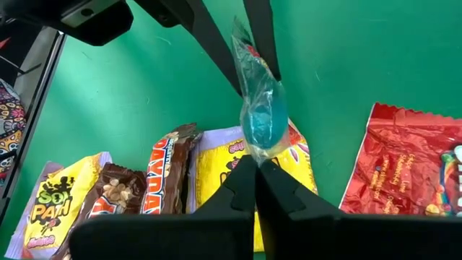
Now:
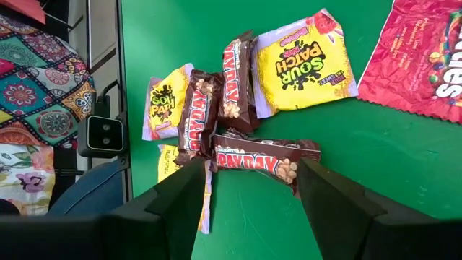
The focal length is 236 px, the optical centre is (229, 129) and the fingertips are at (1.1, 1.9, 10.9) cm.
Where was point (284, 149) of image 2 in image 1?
out of view
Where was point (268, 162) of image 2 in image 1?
out of view
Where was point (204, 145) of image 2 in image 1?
out of view
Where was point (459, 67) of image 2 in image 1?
out of view
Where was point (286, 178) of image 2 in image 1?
out of view
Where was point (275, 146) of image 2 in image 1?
out of view
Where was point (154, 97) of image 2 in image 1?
[44, 191]
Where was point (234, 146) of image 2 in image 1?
out of view
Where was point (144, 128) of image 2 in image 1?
[14, 239]
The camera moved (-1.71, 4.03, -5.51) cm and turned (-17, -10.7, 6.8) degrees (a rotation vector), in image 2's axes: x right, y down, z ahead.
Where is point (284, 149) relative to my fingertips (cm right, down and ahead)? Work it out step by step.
Match in image 1: out of view, so can't triangulate
Depth ≈ 16.4 cm
Right of the camera = (x − centre x) × depth ÷ focal length = (284 − 229) × 16.4 ÷ 236 = 3.8 cm
Down from the camera = (y − centre y) × depth ÷ focal length = (149 − 129) × 16.4 ÷ 236 = 1.4 cm
Offset = (right, down, depth) − fingertips = (3.8, 1.4, 16.4) − (1.1, 1.9, 10.9) = (2.7, -0.5, 5.5) cm
Between the fingers? no
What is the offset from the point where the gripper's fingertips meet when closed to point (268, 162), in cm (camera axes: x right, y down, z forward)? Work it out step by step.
Match in image 1: out of view, so can't triangulate
Depth ≈ 16.8 cm
Right of the camera = (x − centre x) × depth ÷ focal length = (268 − 229) × 16.8 ÷ 236 = 2.8 cm
Down from the camera = (y − centre y) × depth ÷ focal length = (162 − 129) × 16.8 ÷ 236 = 2.3 cm
Offset = (right, down, depth) − fingertips = (2.8, 2.3, 16.8) − (1.1, 1.9, 10.9) = (1.7, 0.4, 5.9) cm
Between the fingers? no
